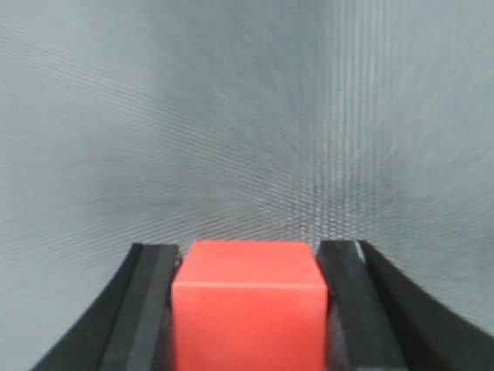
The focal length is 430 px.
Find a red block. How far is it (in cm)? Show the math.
Location: (250, 299)
Edges: (172, 309), (326, 309)
Size in the image = 326 - 172 = 154 px
True size ~ 3.3 cm
Depth = focal length * true size / size in the image = 430 * 3.3 / 154 = 9.2 cm
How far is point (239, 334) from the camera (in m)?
0.09
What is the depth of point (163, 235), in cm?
16.3
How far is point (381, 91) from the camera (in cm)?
15.8
